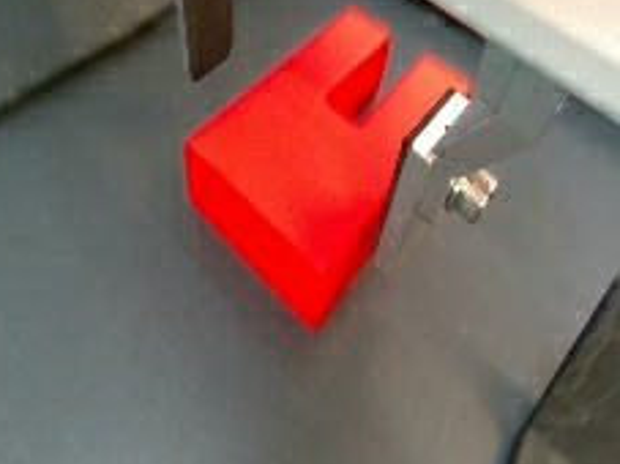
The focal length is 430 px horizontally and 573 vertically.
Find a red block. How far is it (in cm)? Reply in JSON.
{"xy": [299, 181], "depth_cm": 14.3}
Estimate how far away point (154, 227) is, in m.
0.161
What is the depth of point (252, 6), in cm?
23.9
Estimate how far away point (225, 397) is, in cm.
13.1
